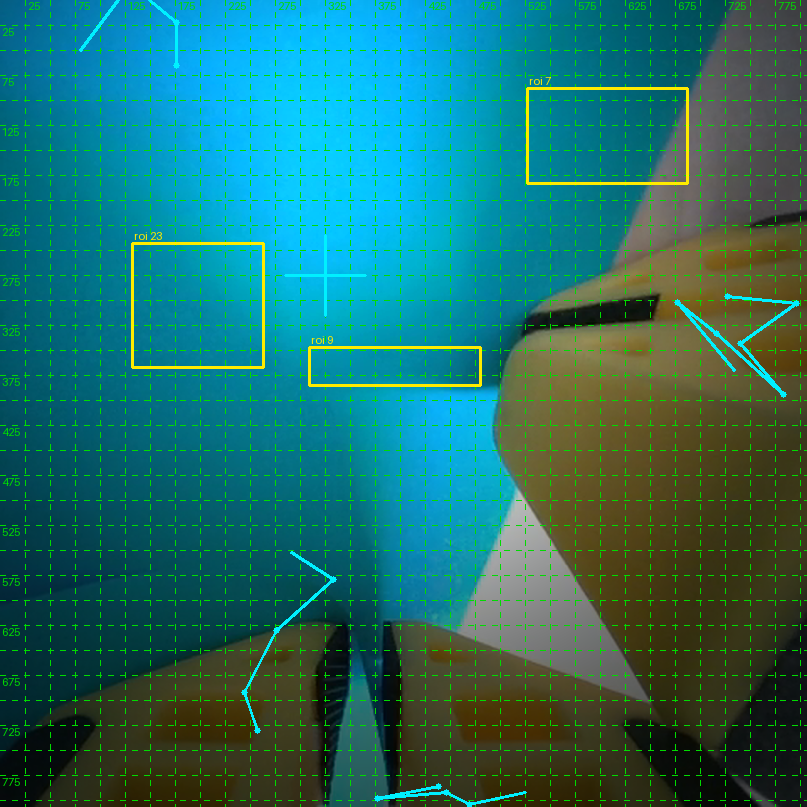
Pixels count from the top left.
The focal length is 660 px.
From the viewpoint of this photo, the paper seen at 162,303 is sixty-six millimetres away.
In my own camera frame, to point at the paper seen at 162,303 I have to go up.
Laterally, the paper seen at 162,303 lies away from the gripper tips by twenty millimetres left.
